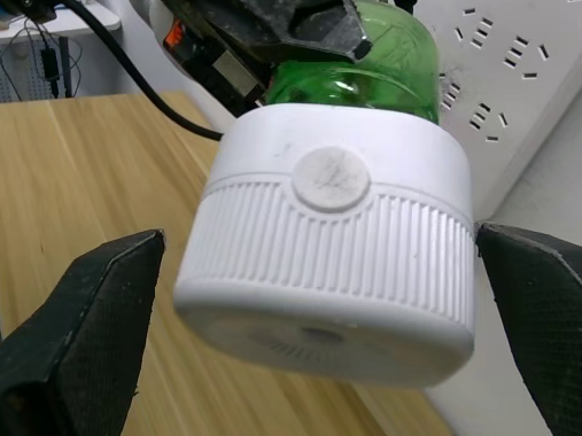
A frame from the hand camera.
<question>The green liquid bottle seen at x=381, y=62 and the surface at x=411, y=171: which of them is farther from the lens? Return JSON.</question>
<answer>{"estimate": "green liquid bottle seen at x=381, y=62"}</answer>
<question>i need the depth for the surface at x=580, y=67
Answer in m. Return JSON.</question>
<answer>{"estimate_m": 0.215}</answer>
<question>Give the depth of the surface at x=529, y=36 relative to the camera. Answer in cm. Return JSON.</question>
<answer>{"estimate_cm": 22.9}</answer>
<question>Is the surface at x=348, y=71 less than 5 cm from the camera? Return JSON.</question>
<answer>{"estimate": false}</answer>
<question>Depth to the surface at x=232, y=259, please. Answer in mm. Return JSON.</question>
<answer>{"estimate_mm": 76}</answer>
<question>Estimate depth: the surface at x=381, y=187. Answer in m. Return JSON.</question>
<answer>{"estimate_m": 0.077}</answer>
